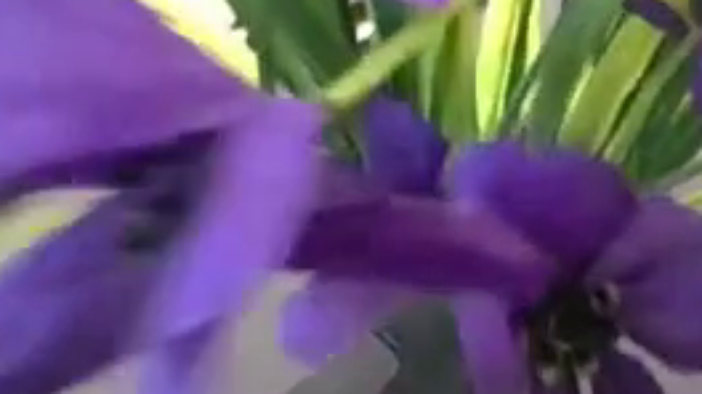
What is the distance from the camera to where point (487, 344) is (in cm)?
7.5

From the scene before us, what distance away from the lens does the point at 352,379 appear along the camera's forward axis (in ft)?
0.228

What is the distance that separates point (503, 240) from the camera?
0.324 ft

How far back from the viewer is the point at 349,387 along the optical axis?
0.224 feet

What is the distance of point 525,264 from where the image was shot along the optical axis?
96mm

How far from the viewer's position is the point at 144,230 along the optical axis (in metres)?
0.092

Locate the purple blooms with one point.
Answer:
(567,294)

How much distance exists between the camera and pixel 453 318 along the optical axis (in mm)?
79
